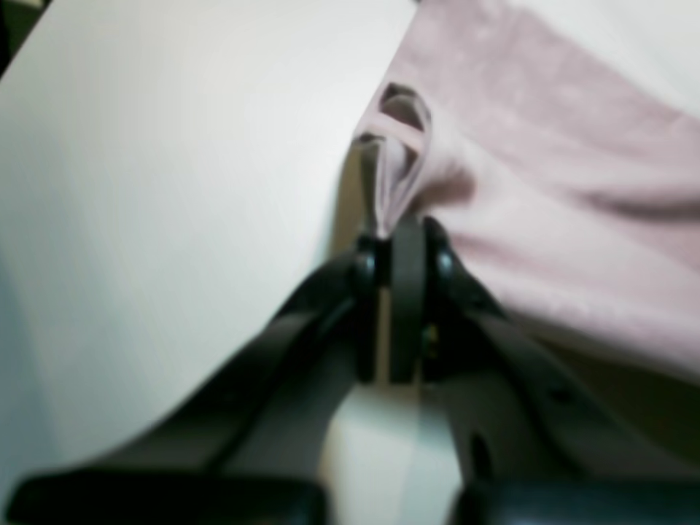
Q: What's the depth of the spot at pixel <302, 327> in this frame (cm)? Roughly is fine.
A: 8
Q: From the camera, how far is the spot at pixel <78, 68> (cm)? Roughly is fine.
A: 24
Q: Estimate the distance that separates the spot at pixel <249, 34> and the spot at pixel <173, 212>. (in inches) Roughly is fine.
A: 5
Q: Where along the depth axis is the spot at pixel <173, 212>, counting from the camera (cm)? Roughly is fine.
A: 22
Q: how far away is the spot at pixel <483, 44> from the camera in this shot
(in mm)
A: 240
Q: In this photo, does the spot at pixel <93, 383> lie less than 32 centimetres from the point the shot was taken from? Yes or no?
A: yes
